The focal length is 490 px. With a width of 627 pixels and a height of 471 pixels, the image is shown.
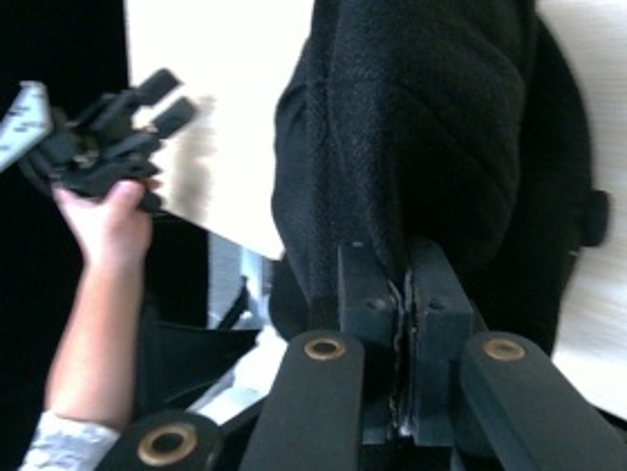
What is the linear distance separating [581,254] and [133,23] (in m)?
0.57

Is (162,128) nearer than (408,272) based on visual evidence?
No

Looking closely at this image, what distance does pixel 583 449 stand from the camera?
0.166 feet

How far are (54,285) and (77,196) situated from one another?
38.04 inches

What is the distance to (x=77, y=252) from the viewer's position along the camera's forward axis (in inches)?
50.75

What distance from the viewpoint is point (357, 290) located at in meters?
0.08

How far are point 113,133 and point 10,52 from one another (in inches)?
33.22

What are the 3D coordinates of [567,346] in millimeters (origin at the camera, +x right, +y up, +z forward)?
(132, -57, 244)

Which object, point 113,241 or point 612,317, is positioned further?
point 113,241

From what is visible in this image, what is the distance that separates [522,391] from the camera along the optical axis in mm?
61

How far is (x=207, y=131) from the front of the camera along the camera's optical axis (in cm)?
50.4

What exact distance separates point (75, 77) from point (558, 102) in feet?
3.98

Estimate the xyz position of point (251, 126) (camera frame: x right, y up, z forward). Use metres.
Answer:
(-0.054, 0.097, 0.438)

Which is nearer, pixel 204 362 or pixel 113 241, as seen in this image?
pixel 113 241

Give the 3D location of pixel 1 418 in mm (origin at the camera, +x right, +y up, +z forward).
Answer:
(-801, -470, 1289)

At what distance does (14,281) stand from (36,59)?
526 millimetres

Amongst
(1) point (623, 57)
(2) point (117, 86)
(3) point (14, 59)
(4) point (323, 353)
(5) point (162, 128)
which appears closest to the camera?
(4) point (323, 353)

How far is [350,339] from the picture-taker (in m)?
0.07

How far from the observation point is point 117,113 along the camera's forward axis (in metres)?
0.46

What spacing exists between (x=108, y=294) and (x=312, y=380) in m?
0.47

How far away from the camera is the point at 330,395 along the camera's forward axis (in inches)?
2.44

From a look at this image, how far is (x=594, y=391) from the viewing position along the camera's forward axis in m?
0.24

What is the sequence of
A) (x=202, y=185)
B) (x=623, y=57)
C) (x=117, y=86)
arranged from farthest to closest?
1. (x=117, y=86)
2. (x=202, y=185)
3. (x=623, y=57)
